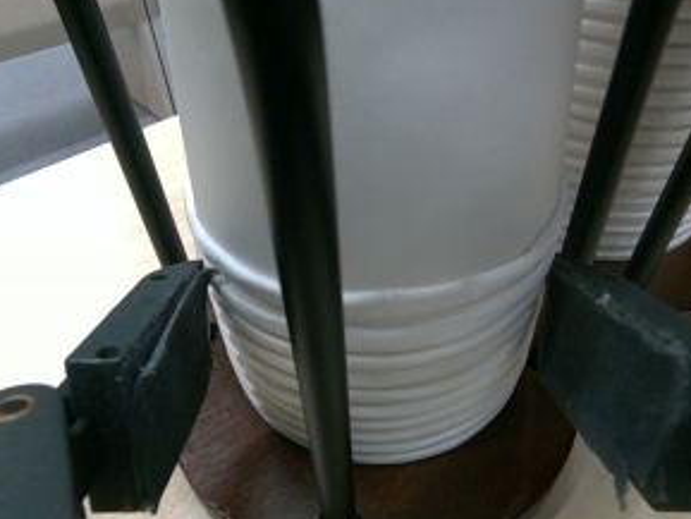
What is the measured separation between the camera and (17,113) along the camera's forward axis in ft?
5.45

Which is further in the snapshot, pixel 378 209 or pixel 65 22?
pixel 65 22

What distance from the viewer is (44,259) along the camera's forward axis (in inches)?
7.35

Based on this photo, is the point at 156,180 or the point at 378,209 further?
the point at 156,180

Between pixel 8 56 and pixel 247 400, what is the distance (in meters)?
1.37

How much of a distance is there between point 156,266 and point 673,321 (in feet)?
0.52

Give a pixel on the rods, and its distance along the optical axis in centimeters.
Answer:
(288, 209), 4.3 centimeters

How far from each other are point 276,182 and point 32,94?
6.916 feet

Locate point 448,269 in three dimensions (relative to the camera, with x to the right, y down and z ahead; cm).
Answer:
(1.4, 0.1, 7.1)

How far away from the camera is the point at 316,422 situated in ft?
0.21

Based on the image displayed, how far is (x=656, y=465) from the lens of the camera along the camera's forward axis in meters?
0.07

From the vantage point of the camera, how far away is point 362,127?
5.7 centimetres

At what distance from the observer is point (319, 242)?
0.05 meters

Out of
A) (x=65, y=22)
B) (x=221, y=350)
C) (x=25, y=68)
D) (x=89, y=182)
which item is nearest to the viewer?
(x=65, y=22)

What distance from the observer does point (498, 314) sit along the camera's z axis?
79mm

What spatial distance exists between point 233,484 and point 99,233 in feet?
0.41

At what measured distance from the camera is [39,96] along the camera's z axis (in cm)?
174.7

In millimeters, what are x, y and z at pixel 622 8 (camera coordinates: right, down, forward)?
(60, -54, 112)
